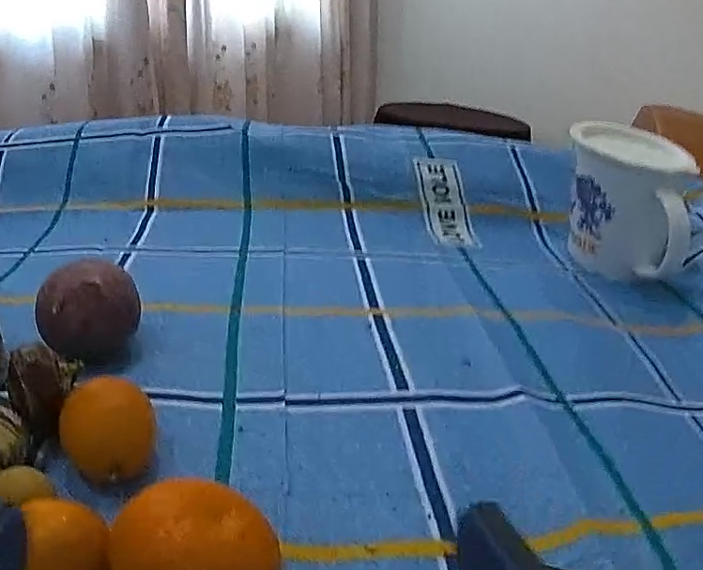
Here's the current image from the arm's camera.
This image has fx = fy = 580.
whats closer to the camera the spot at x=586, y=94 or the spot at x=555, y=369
the spot at x=555, y=369
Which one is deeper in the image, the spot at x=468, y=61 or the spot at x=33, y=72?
the spot at x=468, y=61
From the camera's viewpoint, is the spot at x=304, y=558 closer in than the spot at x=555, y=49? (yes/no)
yes
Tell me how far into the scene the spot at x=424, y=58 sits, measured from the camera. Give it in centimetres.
~248 centimeters
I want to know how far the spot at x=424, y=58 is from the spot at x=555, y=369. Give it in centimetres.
~246 centimeters
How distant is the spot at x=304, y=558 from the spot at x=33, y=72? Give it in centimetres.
~137 centimeters
